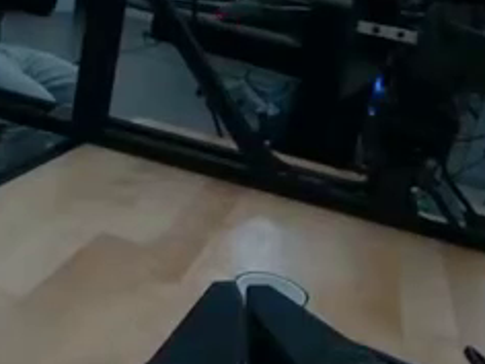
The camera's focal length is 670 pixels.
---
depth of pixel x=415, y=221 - 73.2 centimetres
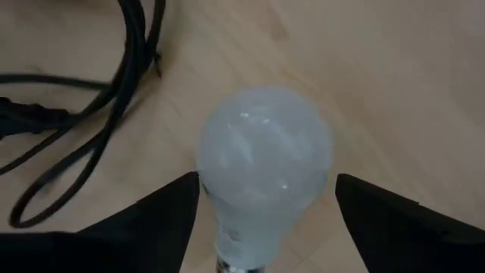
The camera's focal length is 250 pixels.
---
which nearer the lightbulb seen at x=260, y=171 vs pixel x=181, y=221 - Pixel x=181, y=221
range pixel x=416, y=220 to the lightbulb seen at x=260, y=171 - 5.8 centimetres
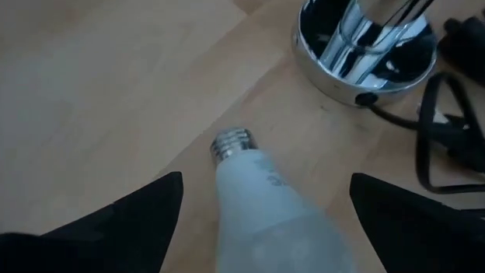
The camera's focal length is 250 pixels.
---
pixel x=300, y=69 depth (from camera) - 17.4 centimetres
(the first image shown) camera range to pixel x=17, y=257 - 47.1 centimetres
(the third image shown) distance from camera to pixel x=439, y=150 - 16.2 centimetres
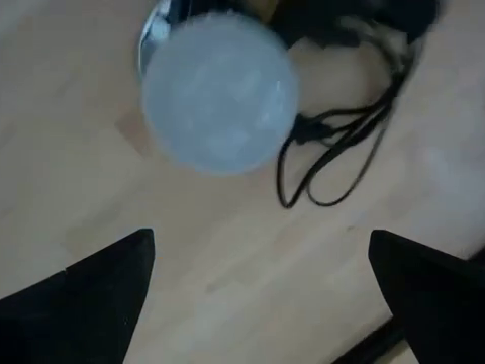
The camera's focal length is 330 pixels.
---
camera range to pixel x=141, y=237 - 9.7 centimetres
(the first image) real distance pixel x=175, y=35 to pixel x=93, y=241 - 31.1 centimetres
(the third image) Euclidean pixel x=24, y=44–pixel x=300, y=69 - 18.0 centimetres
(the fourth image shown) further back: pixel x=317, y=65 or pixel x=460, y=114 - Pixel x=460, y=114
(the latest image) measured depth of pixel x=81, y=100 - 22.5 centimetres
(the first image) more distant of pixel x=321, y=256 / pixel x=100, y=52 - Pixel x=100, y=52
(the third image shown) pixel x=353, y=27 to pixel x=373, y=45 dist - 1.7 centimetres
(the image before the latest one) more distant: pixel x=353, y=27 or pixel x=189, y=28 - Pixel x=189, y=28
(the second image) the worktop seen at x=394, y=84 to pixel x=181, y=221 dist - 11.0 centimetres
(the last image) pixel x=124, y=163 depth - 24.9 centimetres
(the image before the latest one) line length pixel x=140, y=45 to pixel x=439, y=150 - 20.9 centimetres
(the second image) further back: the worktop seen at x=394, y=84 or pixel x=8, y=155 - Pixel x=8, y=155
